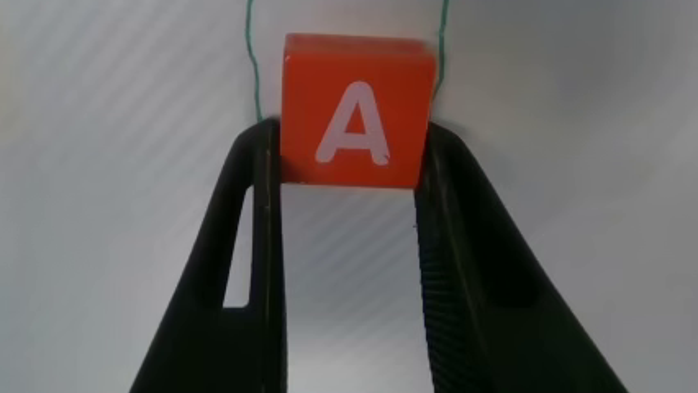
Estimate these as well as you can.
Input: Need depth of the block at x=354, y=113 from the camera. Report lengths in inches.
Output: 4.2
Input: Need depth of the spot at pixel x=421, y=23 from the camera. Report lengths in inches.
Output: 4.4
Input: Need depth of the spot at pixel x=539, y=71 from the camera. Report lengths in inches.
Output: 4.7
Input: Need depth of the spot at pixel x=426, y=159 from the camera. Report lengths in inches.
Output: 4.4
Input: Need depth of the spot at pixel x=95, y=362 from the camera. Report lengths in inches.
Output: 6.1
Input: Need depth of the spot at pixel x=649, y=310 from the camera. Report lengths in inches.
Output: 6.3
